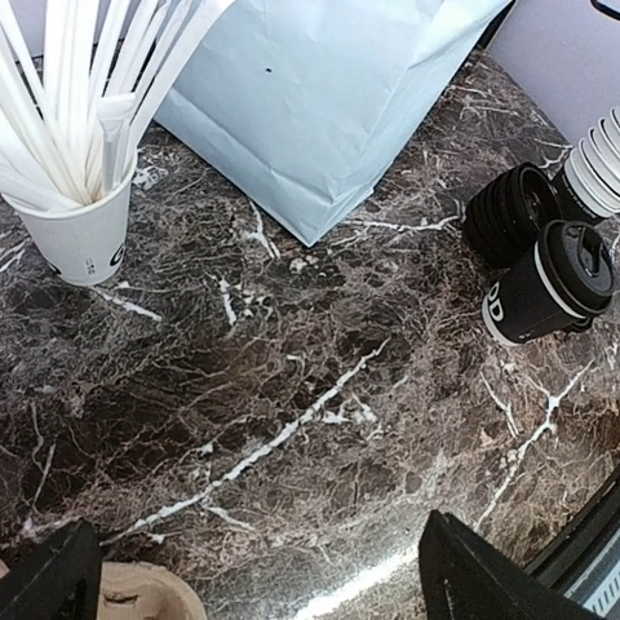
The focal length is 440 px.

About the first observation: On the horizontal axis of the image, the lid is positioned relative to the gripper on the right.
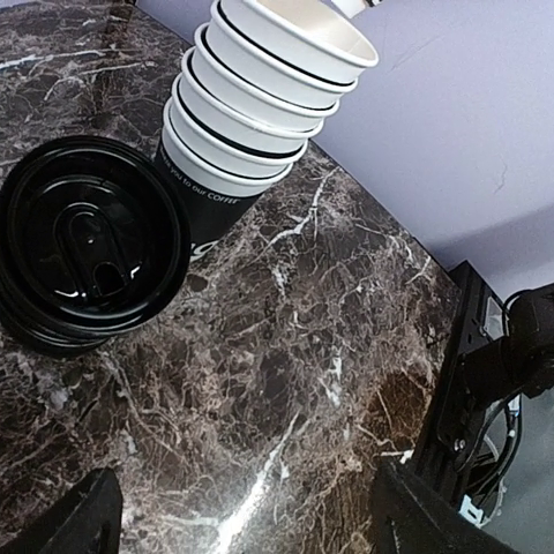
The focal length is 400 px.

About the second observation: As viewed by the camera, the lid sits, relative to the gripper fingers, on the left.
